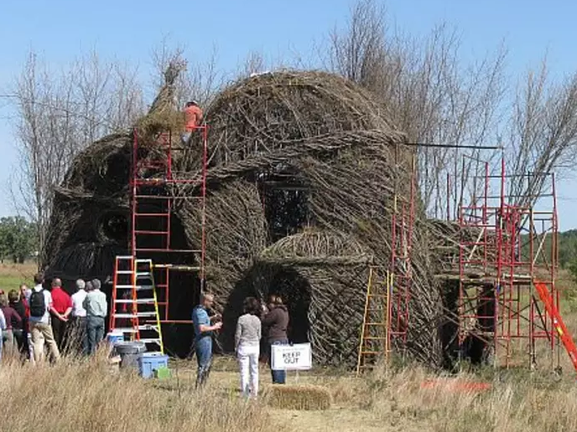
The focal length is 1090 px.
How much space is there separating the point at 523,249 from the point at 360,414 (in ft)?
41.6

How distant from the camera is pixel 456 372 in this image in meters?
22.2

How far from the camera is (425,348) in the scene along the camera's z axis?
22.8m

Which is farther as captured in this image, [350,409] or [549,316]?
[549,316]

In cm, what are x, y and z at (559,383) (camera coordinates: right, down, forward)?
(506, 312, 2060)

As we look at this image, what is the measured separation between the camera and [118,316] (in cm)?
2215

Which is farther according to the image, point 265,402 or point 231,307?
point 231,307

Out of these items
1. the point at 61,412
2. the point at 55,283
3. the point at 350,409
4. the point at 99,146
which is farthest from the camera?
the point at 99,146

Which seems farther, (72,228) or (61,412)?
(72,228)

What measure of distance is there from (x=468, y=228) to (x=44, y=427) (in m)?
15.2

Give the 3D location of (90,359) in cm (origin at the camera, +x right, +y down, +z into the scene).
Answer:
(-309, 225, 1699)

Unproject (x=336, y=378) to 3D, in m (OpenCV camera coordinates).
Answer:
(0.91, 3.07, 20.65)

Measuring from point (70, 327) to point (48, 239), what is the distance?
524cm

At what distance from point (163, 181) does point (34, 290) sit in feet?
14.9

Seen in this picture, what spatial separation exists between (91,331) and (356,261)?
555 centimetres

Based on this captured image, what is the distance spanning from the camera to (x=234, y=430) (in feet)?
43.9

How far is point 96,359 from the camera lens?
16.8 metres

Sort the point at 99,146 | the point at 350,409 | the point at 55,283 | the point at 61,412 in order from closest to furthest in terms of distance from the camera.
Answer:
the point at 61,412 → the point at 350,409 → the point at 55,283 → the point at 99,146

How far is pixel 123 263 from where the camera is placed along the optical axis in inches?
941

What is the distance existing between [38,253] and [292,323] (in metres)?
12.8

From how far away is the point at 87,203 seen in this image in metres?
25.5

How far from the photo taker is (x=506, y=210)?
24117 mm

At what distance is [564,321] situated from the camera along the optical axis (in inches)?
1628
